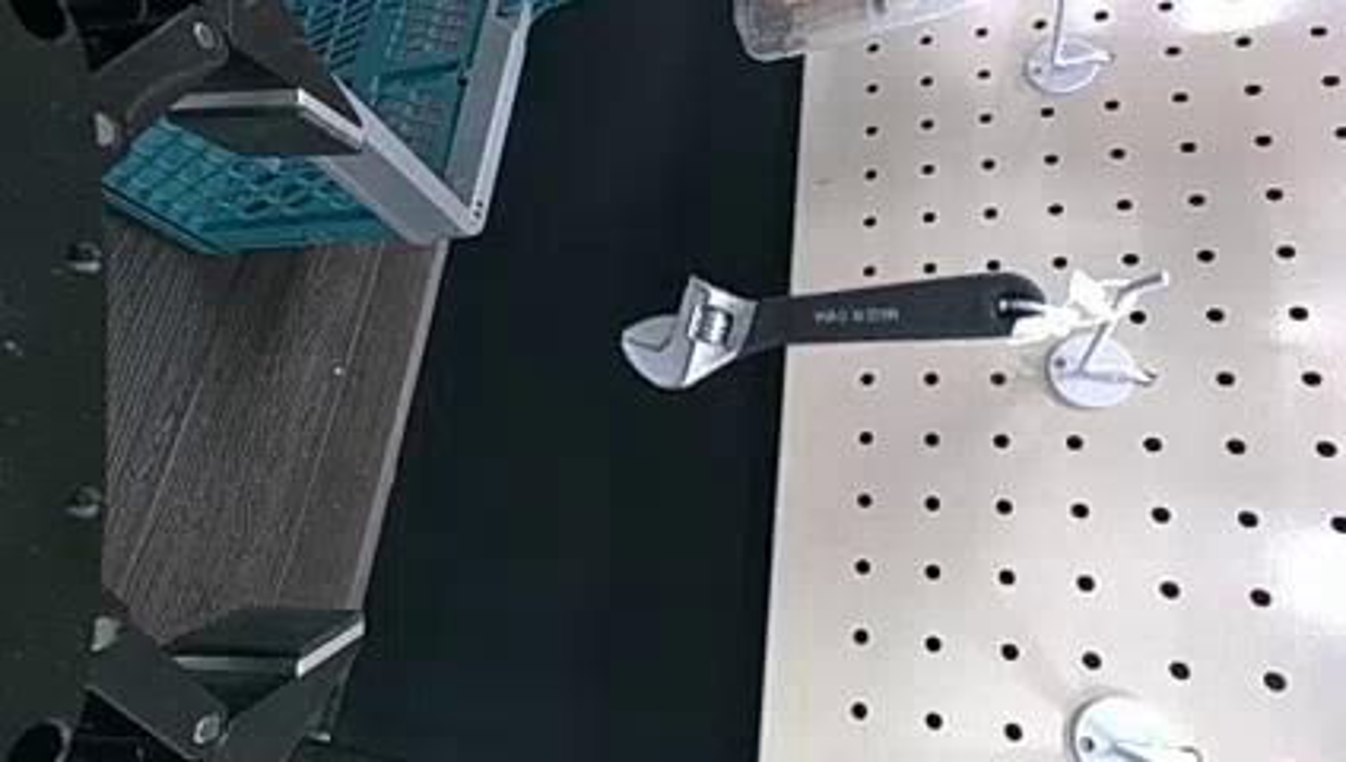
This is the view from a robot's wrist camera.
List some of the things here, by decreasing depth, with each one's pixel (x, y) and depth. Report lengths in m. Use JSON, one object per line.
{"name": "white pegboard hook", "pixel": [1058, 65], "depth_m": 0.353}
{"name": "teal plastic crate", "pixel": [407, 61], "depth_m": 0.329}
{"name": "white pegboard hook", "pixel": [1087, 373], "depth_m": 0.299}
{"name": "white pegboard", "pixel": [966, 557], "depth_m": 0.292}

